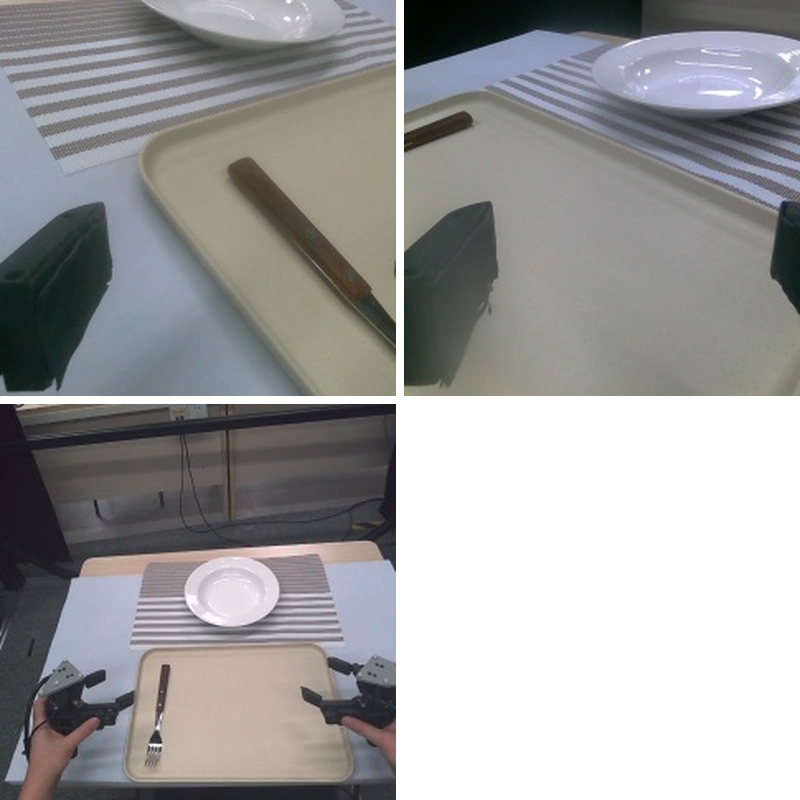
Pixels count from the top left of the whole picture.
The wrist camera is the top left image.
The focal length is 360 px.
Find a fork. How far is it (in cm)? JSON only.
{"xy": [297, 226], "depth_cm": 18.7}
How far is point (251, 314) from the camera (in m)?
0.15
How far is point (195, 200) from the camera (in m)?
0.20
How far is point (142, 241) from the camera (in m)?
0.18
